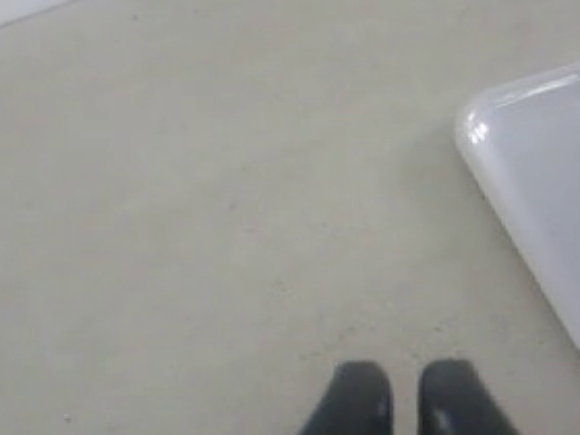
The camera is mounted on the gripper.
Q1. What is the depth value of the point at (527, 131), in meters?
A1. 0.475 m.

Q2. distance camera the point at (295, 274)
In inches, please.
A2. 17.2 in.

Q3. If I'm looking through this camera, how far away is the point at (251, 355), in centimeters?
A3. 41.1 cm.

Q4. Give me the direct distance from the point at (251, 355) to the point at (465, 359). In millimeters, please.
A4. 85 mm.

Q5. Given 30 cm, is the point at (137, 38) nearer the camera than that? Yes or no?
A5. No.

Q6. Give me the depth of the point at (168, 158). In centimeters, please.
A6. 49.9 cm.

